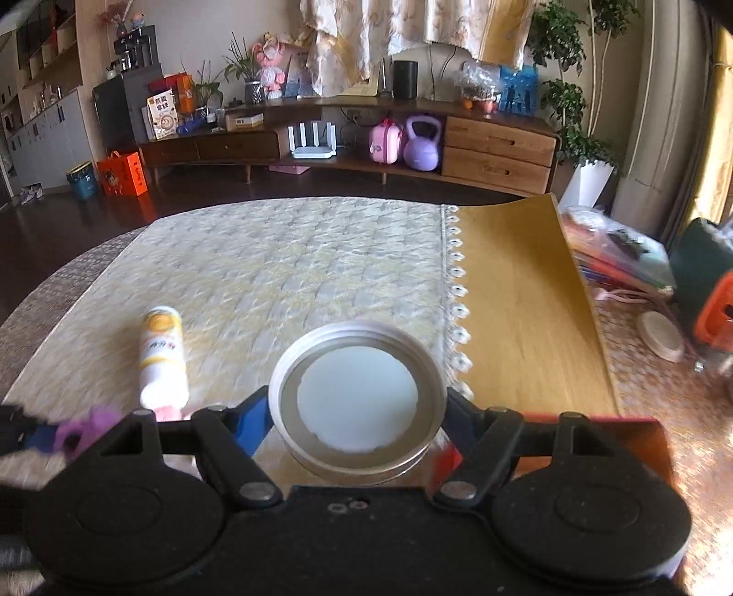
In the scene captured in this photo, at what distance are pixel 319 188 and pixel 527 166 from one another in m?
1.047

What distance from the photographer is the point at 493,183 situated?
1389 millimetres

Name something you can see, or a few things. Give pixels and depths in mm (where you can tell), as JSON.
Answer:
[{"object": "red box", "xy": [642, 440]}, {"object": "round wooden disc", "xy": [660, 342]}, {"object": "purple toy", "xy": [87, 429]}, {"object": "yellow board", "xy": [518, 298], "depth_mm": 372}, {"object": "bottle", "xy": [163, 358], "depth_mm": 260}, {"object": "silver lid", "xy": [358, 390], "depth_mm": 131}]

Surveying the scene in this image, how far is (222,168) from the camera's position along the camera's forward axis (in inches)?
79.86

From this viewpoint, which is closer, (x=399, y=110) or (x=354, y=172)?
(x=399, y=110)

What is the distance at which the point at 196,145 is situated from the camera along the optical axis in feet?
5.564

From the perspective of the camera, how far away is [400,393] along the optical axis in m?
0.131

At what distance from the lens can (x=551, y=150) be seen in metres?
1.185

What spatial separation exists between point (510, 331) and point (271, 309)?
0.257 m

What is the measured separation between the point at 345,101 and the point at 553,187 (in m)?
1.078

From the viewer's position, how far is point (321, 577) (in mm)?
38

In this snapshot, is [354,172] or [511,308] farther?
[354,172]

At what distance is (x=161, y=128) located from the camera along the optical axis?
1742mm

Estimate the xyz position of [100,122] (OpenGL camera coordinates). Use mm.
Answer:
(-1979, 1449, -1723)

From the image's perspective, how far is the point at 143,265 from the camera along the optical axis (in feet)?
1.434

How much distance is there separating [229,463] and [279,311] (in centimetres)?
30.5

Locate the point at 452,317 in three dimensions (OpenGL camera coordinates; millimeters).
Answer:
(97, -4, -350)

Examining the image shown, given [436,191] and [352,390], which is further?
[436,191]
